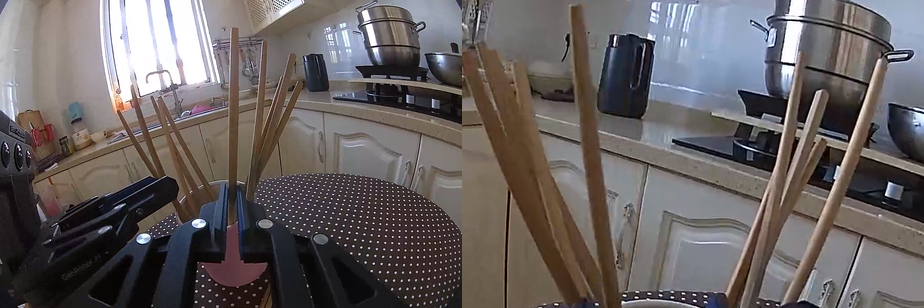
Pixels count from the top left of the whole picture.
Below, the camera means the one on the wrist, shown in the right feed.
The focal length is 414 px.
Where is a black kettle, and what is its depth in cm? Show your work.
Pixel: (626, 75)
Opposite edges: (602, 72), (651, 79)
Size in pixels = sqrt((651 - 602)^2 + (79 - 72)^2) = 49 px
Real size: about 13.7 cm
Distance from the camera = focal length * real size / size in pixels = 414 * 13.7 / 49 = 115.8 cm
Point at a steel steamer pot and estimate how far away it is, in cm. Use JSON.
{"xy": [832, 52], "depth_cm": 72.0}
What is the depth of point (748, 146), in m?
0.887
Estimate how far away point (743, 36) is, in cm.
119.5
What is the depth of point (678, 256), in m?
0.766
